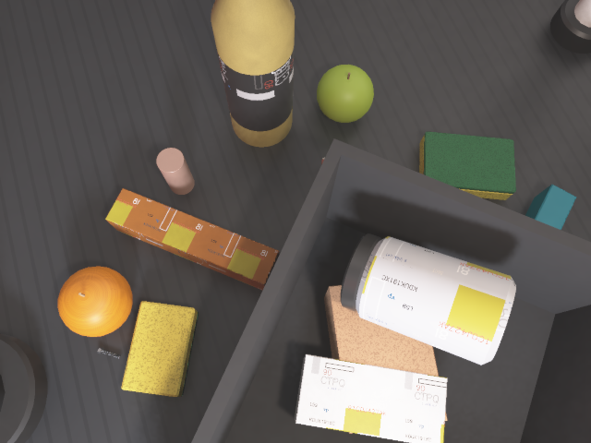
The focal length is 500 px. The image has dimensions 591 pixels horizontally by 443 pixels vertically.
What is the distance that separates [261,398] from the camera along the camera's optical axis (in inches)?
20.54

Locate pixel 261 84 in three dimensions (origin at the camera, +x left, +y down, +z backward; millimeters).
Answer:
(33, -134, -489)

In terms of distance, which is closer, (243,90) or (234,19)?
(234,19)

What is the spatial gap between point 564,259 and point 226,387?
302mm

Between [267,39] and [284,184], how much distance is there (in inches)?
7.97

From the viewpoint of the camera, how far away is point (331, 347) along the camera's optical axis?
21.08 inches

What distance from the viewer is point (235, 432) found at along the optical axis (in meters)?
0.511

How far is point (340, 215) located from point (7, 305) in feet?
1.249

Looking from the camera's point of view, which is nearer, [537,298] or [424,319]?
[424,319]

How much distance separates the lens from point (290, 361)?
1.752 feet

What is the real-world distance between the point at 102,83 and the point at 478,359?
54.4 centimetres

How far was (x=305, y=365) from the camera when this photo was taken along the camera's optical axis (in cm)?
46.4

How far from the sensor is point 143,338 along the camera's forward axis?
515mm

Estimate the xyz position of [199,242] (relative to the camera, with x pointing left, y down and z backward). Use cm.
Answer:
(10.2, 2.2, -53.2)

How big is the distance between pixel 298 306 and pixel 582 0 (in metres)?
0.524

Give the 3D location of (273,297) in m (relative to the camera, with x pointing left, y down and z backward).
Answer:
(0.017, 0.059, -0.388)

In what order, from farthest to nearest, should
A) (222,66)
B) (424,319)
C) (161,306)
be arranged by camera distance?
1. (161,306)
2. (222,66)
3. (424,319)

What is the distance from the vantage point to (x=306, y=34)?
670 millimetres

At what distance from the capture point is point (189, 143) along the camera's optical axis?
616mm

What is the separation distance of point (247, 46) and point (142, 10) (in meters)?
0.321

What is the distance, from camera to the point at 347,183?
0.475 meters

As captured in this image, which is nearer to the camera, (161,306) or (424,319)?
(424,319)

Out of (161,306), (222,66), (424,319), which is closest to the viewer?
(424,319)
